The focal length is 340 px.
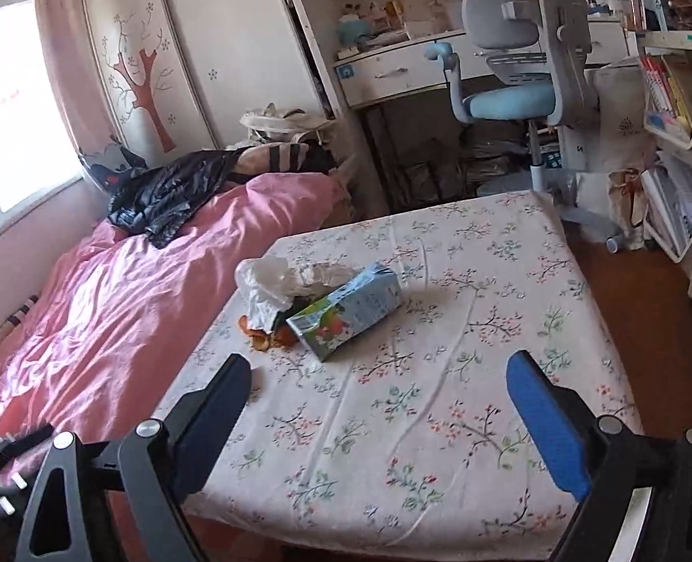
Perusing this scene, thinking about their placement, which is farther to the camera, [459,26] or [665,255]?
[459,26]

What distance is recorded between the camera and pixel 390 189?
157.3cm

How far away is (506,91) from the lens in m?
0.717

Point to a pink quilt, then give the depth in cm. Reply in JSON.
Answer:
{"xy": [119, 313], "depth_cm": 51.6}

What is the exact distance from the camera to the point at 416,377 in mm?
295

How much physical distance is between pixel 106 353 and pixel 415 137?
176.2cm

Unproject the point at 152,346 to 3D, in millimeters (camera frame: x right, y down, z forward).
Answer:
(-288, 98, 440)

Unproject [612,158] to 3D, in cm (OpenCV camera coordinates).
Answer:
(80.3, -36.9, 74.8)

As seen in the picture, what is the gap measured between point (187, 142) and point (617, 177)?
1826mm

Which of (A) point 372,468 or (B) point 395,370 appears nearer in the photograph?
(A) point 372,468

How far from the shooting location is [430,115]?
163.8cm

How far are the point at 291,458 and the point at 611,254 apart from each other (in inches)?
44.66

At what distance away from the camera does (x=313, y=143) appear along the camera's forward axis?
3.820 feet

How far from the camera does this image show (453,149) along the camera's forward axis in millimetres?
1603

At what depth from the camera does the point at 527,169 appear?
4.598 feet

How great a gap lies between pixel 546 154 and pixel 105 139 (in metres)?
2.144

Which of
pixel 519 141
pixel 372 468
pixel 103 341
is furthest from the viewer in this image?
pixel 519 141

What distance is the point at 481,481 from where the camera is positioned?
189 millimetres
